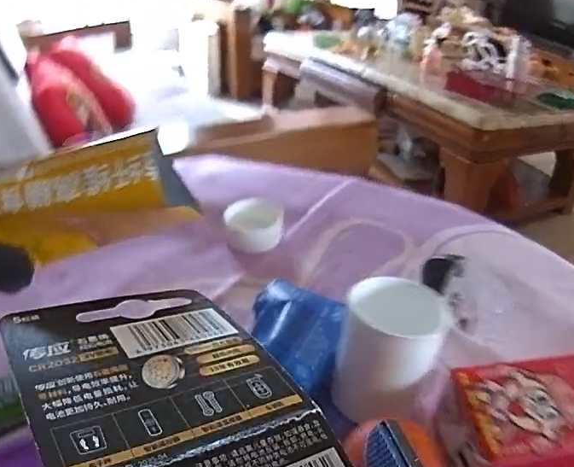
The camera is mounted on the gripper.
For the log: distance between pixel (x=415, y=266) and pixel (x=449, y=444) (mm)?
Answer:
127 mm
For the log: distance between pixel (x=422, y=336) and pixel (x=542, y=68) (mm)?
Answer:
2096 mm
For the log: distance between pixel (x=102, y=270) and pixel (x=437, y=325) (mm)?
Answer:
192 mm
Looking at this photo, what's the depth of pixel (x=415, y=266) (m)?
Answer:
0.306 m
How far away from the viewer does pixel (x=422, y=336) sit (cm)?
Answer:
20.0 cm
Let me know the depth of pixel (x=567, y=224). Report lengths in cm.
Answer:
200.5 cm
